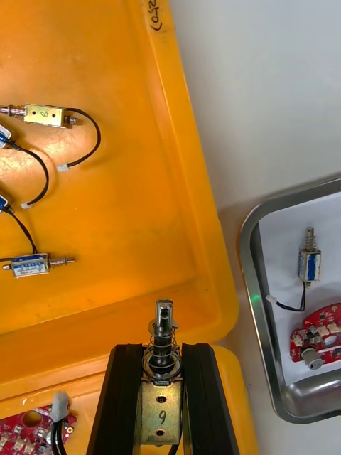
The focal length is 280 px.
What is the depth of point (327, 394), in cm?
30.7
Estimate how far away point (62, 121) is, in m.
0.213
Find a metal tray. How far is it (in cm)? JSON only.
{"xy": [315, 399], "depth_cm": 30.6}
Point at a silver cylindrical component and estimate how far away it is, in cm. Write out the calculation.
Position in the image: (310, 357)
Opposite edges: (305, 363), (318, 354)
Size in pixels = sqrt((318 - 305)^2 + (363 - 354)^2) = 16 px
Physical size ≈ 1.6 cm
Depth = focal length * physical size / size in pixels = 280 * 1.6 / 16 = 28.0 cm
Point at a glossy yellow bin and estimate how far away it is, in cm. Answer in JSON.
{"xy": [145, 212], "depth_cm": 25.4}
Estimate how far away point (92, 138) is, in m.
0.234
